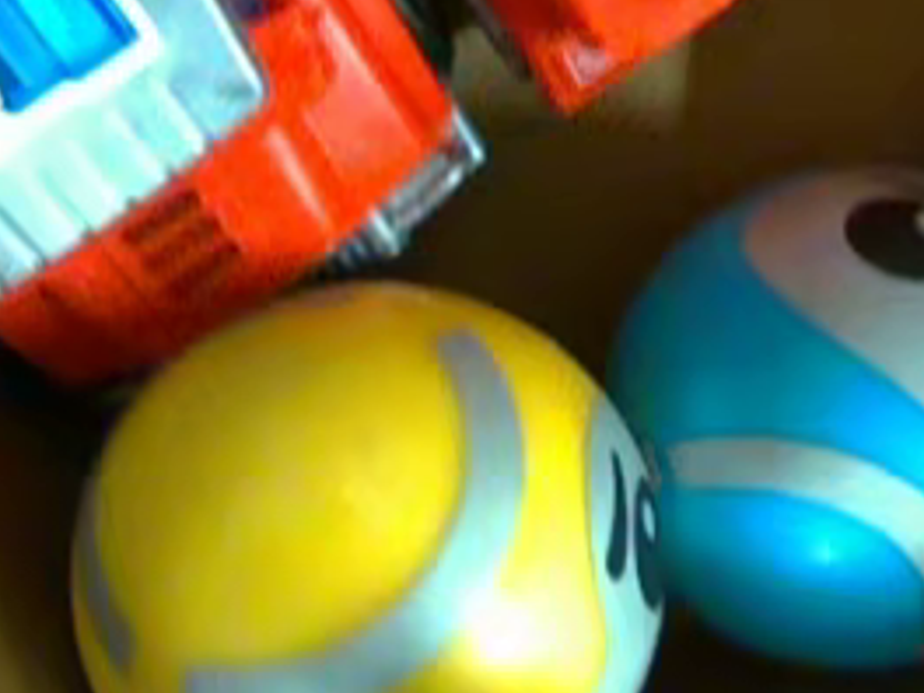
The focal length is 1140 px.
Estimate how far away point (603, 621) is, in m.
0.098
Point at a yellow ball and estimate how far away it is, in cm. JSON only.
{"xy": [365, 537], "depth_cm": 9.1}
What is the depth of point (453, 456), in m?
0.093
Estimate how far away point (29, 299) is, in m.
0.102
